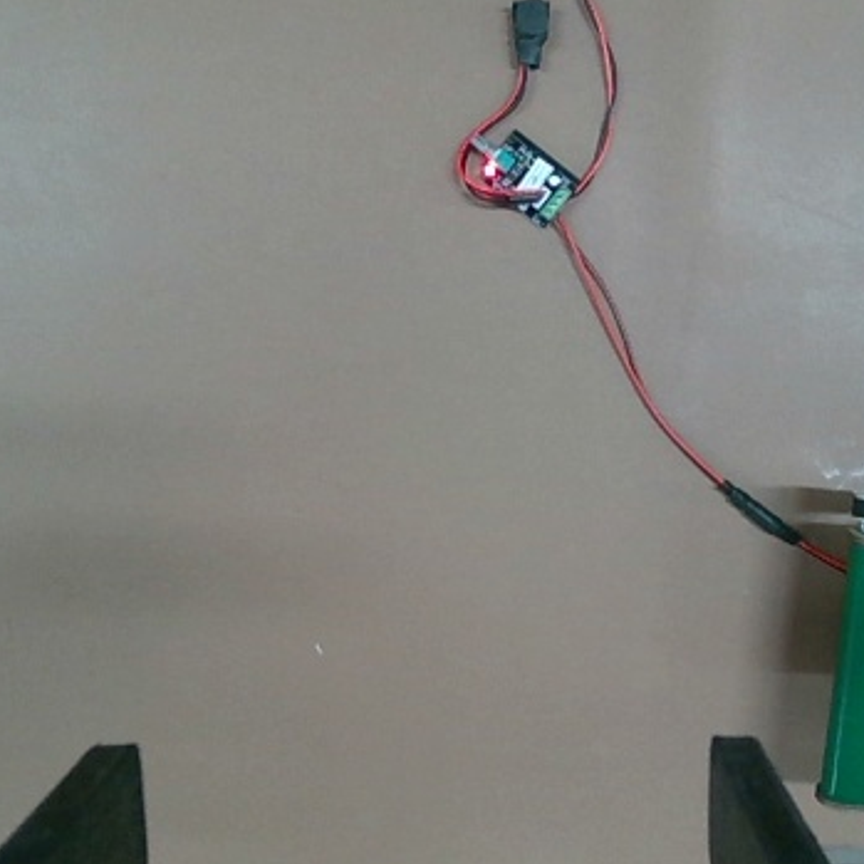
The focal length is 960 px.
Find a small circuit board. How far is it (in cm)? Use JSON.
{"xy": [521, 167], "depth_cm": 55.4}
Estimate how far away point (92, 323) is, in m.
0.560
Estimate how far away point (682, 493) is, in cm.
58.7
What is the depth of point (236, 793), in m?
0.594
